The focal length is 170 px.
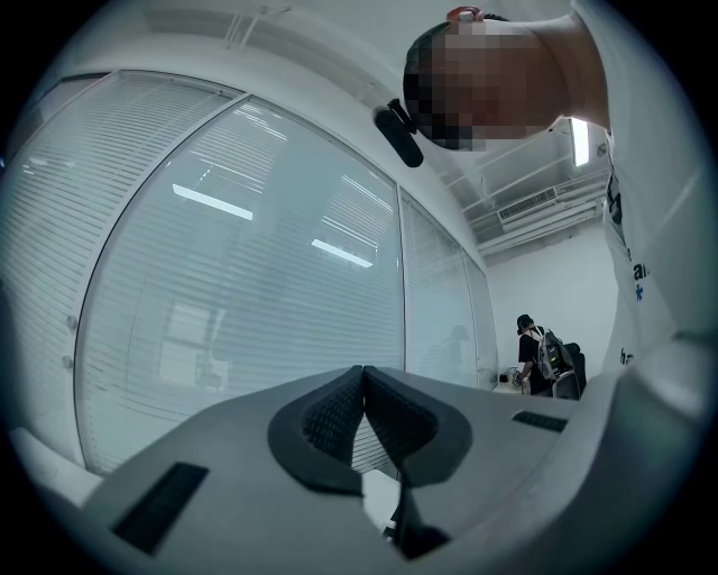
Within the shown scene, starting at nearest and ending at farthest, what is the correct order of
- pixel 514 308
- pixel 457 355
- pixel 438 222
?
pixel 457 355, pixel 438 222, pixel 514 308

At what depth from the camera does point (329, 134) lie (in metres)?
0.733

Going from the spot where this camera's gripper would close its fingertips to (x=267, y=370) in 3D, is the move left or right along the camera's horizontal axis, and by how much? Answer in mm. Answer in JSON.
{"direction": "left", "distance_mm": 247}

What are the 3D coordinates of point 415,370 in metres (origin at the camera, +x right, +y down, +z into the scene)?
(0.243, 0.386, 0.699)

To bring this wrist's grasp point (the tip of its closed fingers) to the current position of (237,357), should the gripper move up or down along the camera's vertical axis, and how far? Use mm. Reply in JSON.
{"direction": "down", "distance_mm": 122}

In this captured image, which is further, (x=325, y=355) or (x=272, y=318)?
(x=325, y=355)

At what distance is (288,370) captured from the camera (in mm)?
406

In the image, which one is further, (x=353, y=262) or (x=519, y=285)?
(x=519, y=285)

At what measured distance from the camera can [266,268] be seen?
433 mm

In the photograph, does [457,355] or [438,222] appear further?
[438,222]

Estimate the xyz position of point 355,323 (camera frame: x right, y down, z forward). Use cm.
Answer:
(-2.3, 13.6, 57.6)

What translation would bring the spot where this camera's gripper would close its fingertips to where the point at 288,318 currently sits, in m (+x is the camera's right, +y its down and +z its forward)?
(-0.209, 0.040, 0.333)

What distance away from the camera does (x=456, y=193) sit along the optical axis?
6.784ft

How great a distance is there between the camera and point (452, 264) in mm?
1306

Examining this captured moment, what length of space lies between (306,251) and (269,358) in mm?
337

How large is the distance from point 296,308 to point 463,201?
2734 mm

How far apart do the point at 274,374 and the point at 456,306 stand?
1.194m

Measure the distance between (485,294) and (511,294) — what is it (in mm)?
522

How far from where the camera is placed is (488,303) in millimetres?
1907

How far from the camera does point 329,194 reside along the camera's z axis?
64.6 cm

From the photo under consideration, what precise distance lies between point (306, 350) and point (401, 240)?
70.7 cm

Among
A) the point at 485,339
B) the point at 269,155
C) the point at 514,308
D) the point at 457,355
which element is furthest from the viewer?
the point at 514,308

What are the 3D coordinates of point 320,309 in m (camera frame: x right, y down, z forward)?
(-0.127, 0.076, 0.510)

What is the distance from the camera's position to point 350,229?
674 mm

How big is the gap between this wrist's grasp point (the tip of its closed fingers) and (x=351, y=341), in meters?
0.462

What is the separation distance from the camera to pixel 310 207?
573 millimetres

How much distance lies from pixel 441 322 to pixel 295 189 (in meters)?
1.003
